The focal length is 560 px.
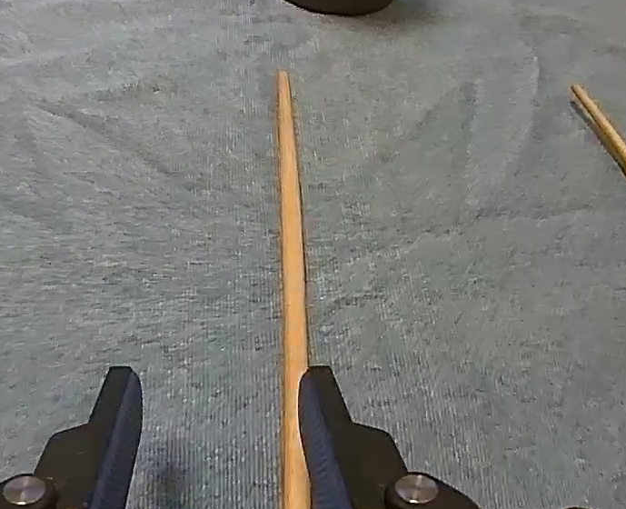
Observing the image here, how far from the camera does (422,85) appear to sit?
0.839 ft

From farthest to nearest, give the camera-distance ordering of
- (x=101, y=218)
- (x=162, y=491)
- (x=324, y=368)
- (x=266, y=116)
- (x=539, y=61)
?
(x=539, y=61)
(x=266, y=116)
(x=101, y=218)
(x=162, y=491)
(x=324, y=368)

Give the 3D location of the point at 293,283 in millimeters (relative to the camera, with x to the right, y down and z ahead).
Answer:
(-6, 9, 185)

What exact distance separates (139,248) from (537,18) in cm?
27.9

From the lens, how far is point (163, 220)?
0.198 meters

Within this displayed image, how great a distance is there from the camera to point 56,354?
6.40 inches

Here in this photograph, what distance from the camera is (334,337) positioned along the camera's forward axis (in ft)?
0.580

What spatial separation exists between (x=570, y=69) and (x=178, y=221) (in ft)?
0.760

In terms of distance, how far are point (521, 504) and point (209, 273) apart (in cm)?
12.7

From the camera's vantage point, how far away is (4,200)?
196 millimetres

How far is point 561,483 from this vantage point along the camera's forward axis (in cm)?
15.3

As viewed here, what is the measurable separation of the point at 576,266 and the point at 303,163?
11.6 centimetres

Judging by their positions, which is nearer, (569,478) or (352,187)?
(569,478)

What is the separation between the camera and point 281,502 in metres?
0.145

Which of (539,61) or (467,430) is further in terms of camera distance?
(539,61)

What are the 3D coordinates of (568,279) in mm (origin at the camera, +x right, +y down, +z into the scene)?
(98, 10, 198)

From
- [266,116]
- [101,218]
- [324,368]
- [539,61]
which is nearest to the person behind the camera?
[324,368]

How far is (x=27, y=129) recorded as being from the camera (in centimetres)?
22.0

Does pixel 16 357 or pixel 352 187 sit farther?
pixel 352 187

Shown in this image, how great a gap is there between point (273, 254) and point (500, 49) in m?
0.187

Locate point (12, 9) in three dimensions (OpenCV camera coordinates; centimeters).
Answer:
(-17.7, -15.0, 27.9)

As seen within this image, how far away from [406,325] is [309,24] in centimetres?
17.7

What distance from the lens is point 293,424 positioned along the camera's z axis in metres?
0.157
